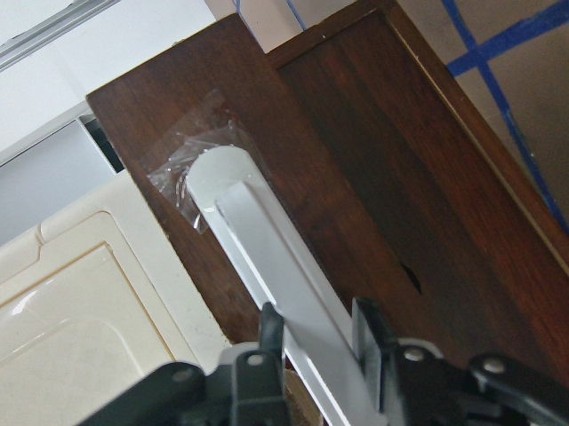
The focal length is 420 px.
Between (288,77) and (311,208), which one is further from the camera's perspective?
(288,77)

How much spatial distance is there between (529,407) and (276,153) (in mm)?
132

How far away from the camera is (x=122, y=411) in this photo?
91mm

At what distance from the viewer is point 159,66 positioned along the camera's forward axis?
18.5 centimetres

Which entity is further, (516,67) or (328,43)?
(328,43)

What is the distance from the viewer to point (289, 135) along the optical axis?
0.617 ft

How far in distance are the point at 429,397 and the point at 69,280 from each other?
24.0cm

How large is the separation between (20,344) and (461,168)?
29.8 cm

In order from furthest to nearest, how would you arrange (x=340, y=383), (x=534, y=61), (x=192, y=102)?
(x=534, y=61) > (x=192, y=102) > (x=340, y=383)

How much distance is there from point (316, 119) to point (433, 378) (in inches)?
7.84

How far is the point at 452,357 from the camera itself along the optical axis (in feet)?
0.652

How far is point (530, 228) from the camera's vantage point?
259 millimetres

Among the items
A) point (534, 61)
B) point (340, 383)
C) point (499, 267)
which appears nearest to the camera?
point (340, 383)

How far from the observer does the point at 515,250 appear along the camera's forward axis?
25.8 cm

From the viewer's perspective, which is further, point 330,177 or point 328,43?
point 328,43

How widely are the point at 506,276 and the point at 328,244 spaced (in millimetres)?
137

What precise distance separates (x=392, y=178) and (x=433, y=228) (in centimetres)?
4.0

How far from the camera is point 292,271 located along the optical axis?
146 millimetres

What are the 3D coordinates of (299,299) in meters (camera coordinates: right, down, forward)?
(0.003, 0.031, 0.145)

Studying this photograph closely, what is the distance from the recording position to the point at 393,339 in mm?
119

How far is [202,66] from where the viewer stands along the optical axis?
187 millimetres

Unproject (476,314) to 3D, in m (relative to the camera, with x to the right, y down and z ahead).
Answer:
(0.113, 0.063, 0.255)

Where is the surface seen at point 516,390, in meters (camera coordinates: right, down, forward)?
(0.051, 0.041, 0.095)
